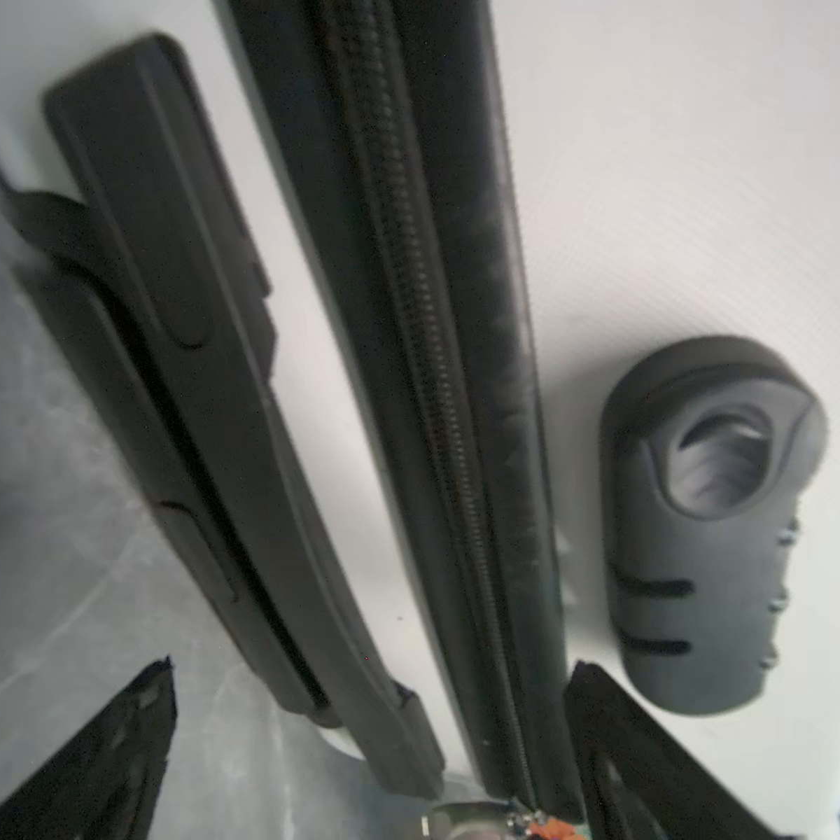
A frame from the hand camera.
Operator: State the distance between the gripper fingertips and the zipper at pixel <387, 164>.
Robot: approx. 91 millimeters
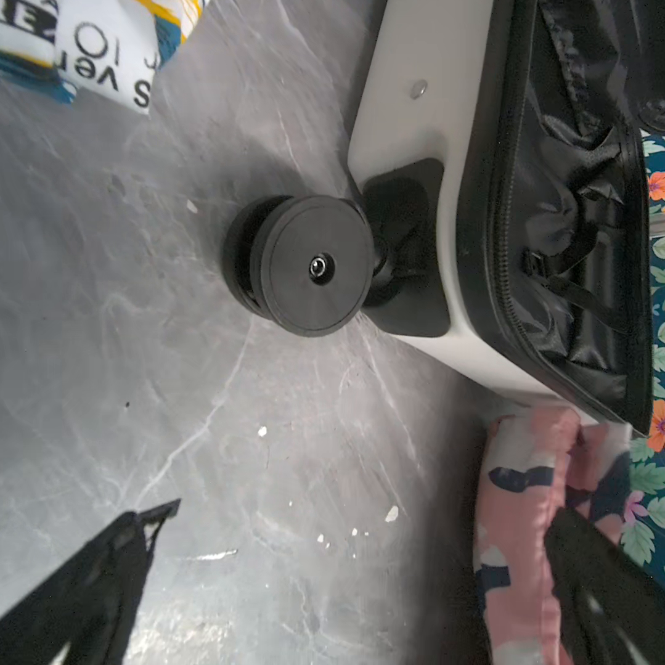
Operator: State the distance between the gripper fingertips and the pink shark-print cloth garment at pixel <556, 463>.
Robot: approx. 252 millimeters
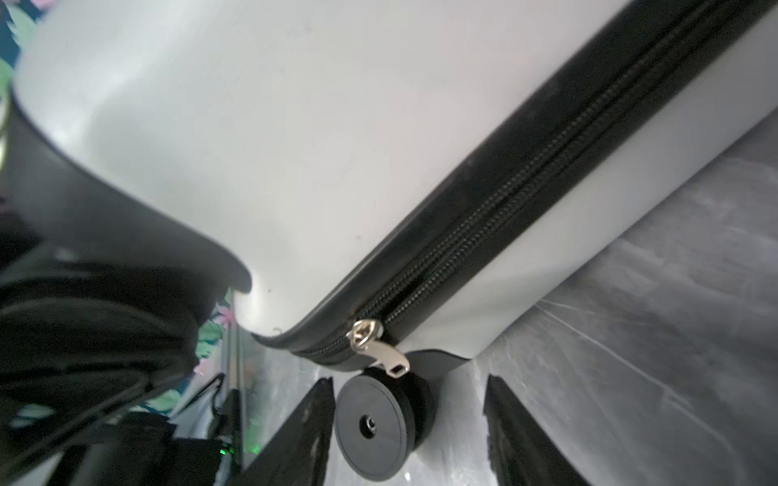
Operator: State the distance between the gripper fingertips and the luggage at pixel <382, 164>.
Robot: approx. 71 millimeters
